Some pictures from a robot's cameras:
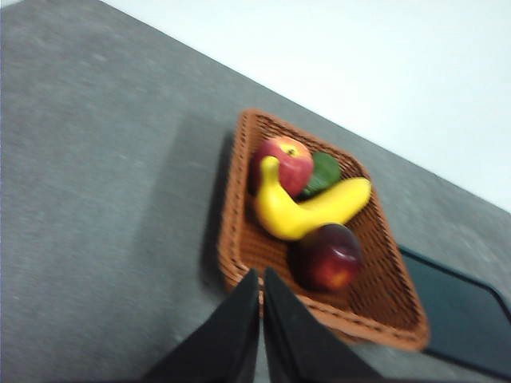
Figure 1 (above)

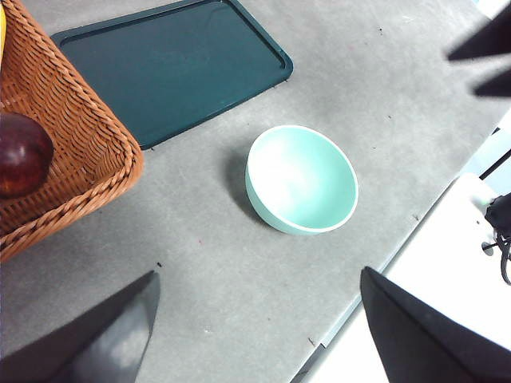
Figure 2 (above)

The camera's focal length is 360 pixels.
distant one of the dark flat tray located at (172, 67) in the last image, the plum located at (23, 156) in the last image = dark flat tray
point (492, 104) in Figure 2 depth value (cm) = 65.6
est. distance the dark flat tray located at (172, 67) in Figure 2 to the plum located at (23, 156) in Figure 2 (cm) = 21.4
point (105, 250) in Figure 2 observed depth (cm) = 31.8
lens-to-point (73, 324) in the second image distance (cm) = 8.7
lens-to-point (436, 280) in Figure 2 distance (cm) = 42.9
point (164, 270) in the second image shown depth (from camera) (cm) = 32.8
